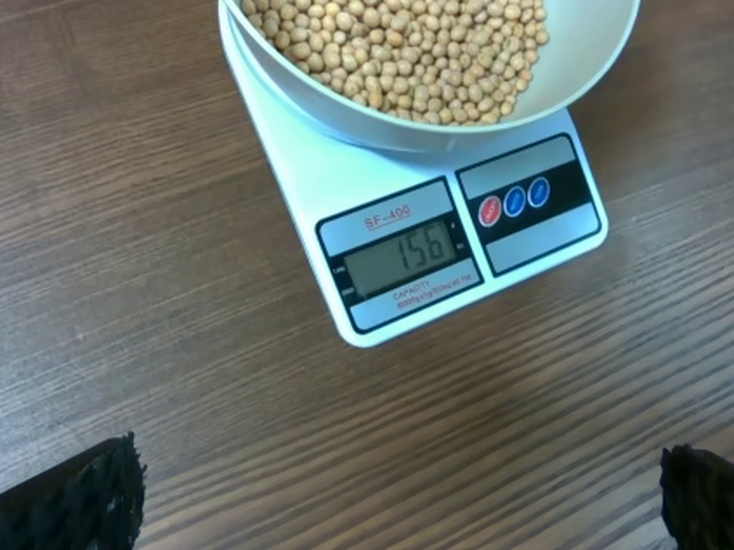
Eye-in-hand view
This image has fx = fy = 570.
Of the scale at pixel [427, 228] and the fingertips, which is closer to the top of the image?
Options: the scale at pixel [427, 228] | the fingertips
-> the scale at pixel [427, 228]
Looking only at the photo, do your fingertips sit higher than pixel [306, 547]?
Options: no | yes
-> yes
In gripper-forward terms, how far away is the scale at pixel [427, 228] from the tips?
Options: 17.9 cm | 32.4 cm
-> 17.9 cm
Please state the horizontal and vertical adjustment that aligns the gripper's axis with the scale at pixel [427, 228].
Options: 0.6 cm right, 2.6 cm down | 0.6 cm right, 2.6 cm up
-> 0.6 cm right, 2.6 cm down
